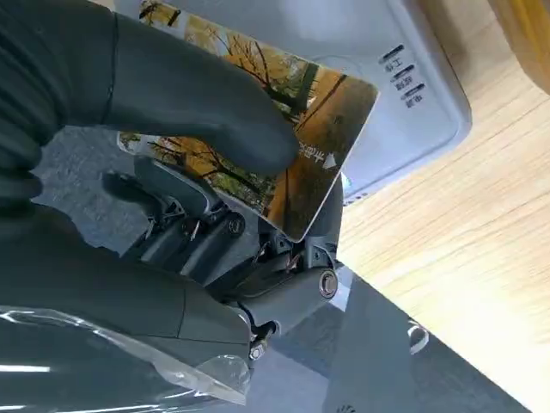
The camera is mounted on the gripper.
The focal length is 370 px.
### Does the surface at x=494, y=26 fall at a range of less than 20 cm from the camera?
Yes.

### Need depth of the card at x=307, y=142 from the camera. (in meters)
Approx. 0.114 m.

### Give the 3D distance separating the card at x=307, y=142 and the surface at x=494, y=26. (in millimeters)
Approx. 90 mm.

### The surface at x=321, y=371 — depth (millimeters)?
Approx. 1772 mm.

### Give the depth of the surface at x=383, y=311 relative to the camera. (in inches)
Approx. 43.8 in.

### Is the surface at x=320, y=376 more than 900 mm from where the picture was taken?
Yes.

